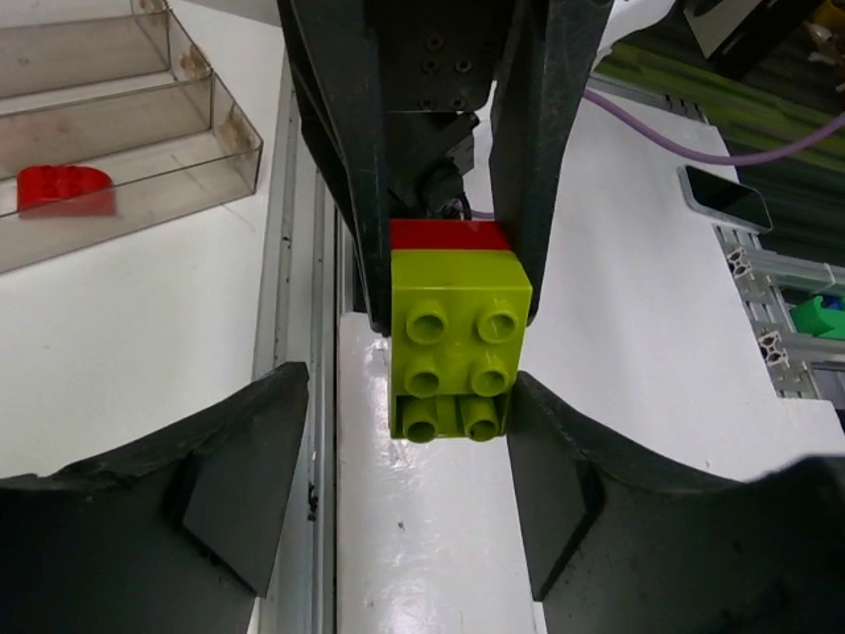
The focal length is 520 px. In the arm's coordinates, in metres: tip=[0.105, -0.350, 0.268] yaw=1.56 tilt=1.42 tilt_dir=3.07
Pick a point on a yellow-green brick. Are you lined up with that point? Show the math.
Yellow-green brick: pixel (462, 303)
Spot straight below the gripper: (401, 379)
Error right in the picture: about 0.002 m
Error up in the picture: about 0.003 m
Picture right, in the arm's axes = (cos(yaw), sin(yaw)) = (cos(1.56), sin(1.56)) = (0.011, 1.000)
Picture up, in the arm's axes = (-sin(yaw), cos(yaw)) = (-1.000, 0.011)
Move = error right * picture right + error up * picture up = 0.002 * (0.011, 1.000) + 0.003 * (-1.000, 0.011) = (-0.003, 0.002) m
Target = tip + move = (0.105, -0.350) + (-0.003, 0.002) = (0.102, -0.348) m
Length of the move = sqrt((-0.003)^2 + 0.002^2) = 0.004 m
Lined up (within 0.02 m)? 0.004 < 0.02, so yes
